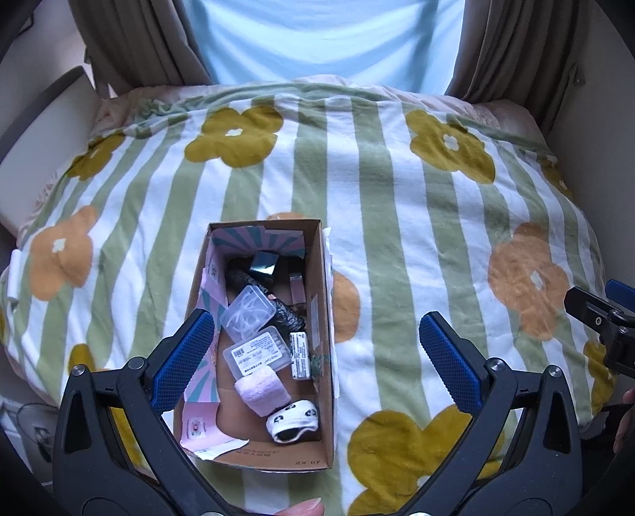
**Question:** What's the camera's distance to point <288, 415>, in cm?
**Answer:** Estimated at 24.3 cm.

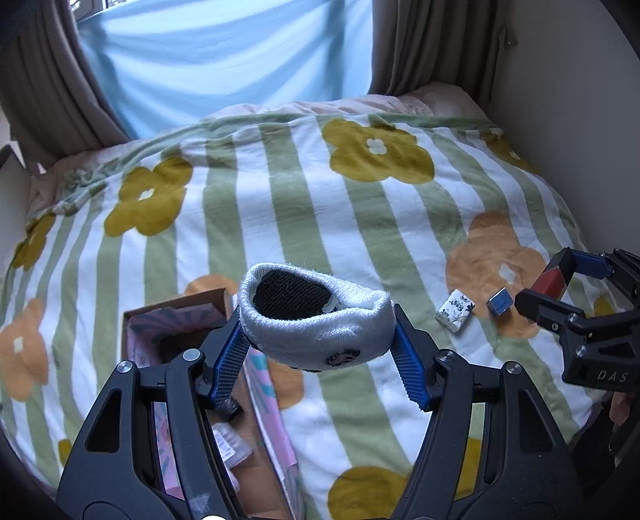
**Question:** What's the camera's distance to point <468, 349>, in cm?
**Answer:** Estimated at 31.9 cm.

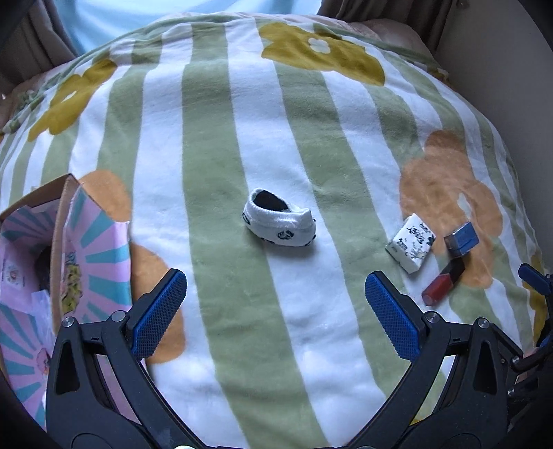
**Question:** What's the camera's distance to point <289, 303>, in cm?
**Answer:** Estimated at 18.0 cm.

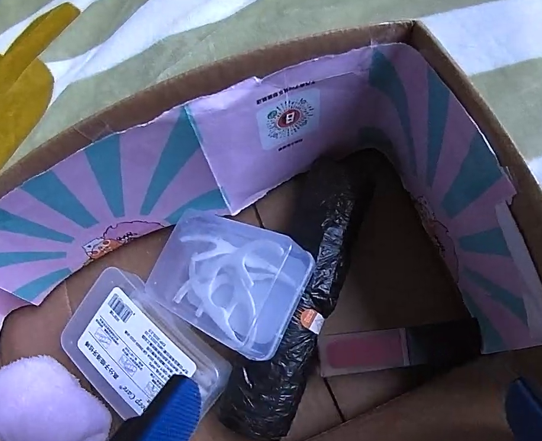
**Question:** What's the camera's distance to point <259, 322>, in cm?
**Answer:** Estimated at 15.6 cm.

